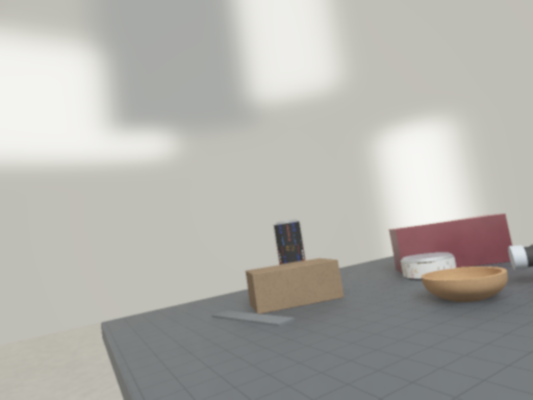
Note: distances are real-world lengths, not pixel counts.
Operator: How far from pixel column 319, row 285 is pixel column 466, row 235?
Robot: 31.9 centimeters
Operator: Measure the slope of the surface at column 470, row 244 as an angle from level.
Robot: 90 degrees
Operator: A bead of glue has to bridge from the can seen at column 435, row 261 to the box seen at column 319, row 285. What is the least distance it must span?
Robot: 13.4 centimeters
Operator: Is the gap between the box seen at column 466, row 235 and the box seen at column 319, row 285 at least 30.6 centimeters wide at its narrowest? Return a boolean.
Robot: False
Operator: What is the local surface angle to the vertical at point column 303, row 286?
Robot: 0 degrees
